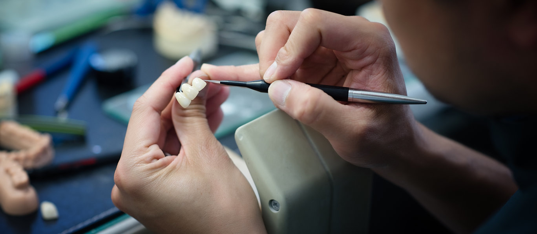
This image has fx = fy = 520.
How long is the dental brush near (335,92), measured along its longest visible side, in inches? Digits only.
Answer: 5.8
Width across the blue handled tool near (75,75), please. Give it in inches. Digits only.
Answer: 0.7
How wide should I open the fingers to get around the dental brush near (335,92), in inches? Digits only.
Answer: 0.3
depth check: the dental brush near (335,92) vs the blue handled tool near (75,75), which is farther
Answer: blue handled tool
